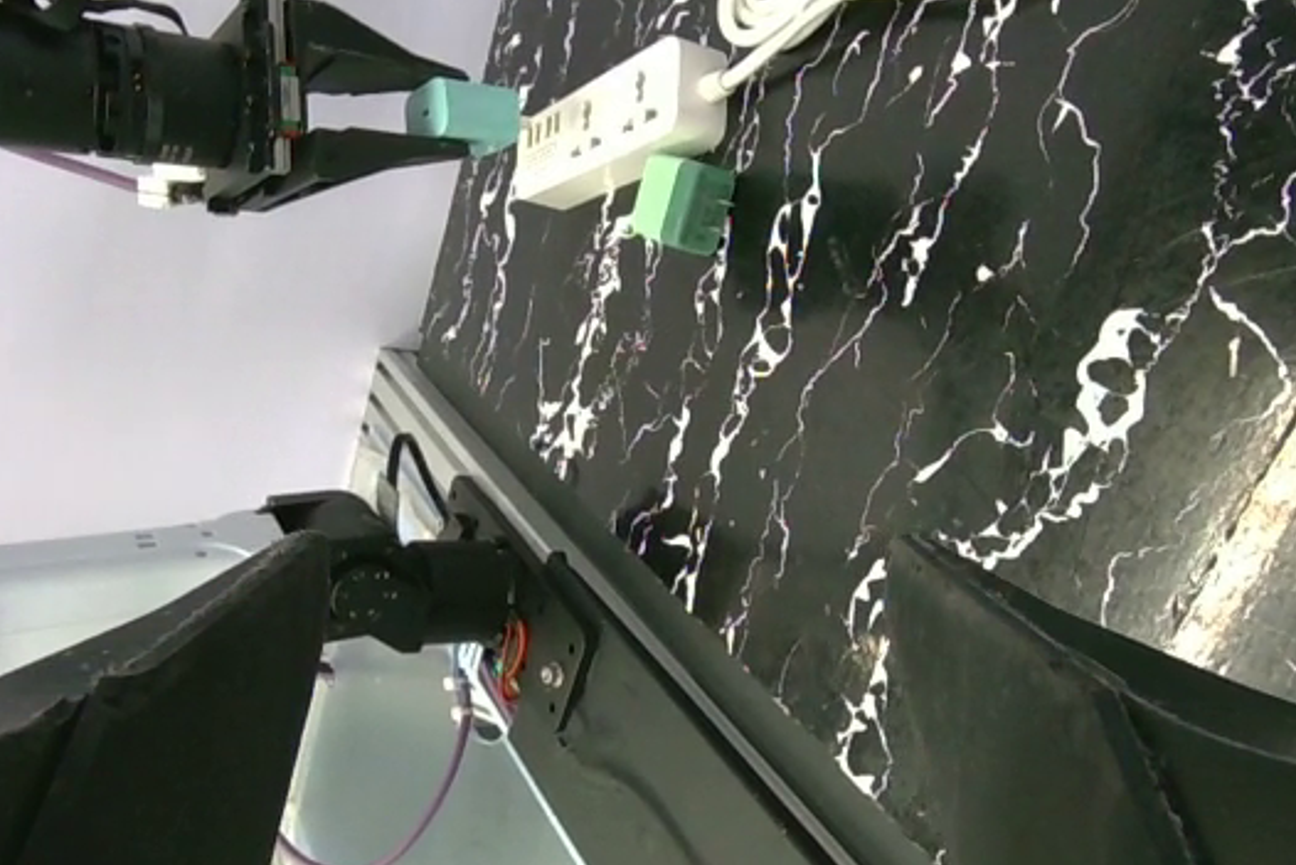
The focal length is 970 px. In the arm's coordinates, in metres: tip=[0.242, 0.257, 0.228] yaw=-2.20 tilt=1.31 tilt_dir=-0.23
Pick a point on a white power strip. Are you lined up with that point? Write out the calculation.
White power strip: at (587, 149)
Where the gripper would land if lowered vertically: (1245, 594)
Error right in the image ≈ -0.272 m
Error up in the image ≈ 0.251 m
Image right, in the arm's axes = (cos(yaw), sin(yaw)) = (cos(-2.20), sin(-2.20)) = (-0.589, -0.808)
Image up, in the arm's axes = (-sin(yaw), cos(yaw)) = (0.808, -0.589)
Move = error right × image right + error up × image up = -0.272 × (-0.589, -0.808) + 0.251 × (0.808, -0.589) = (0.363, 0.072) m
Target = tip + move = (0.242, 0.257) + (0.363, 0.072) = (0.605, 0.329) m
Length of the move = √(0.363² + 0.072²) = 0.370 m
Lined up (within 0.02 m)? 0.370 ≥ 0.02, so no
